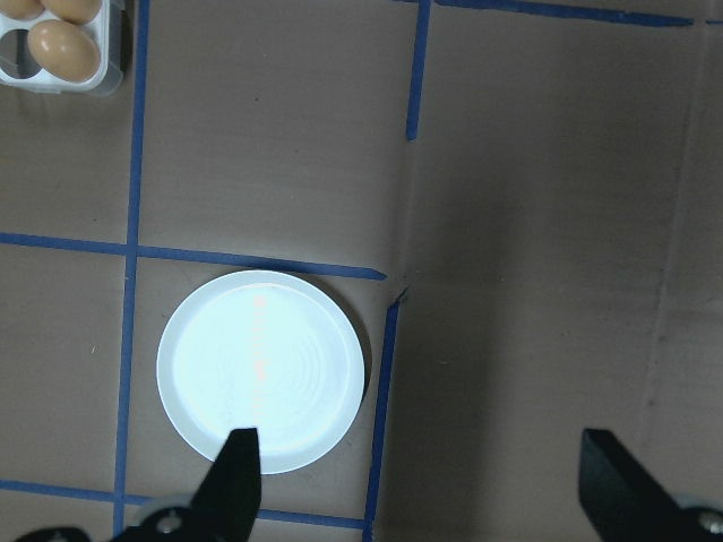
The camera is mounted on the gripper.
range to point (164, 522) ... 100 millimetres
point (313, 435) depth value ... 476 millimetres
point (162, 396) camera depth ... 474 millimetres
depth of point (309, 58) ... 450 millimetres
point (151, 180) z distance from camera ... 465 millimetres
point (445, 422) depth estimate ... 479 millimetres
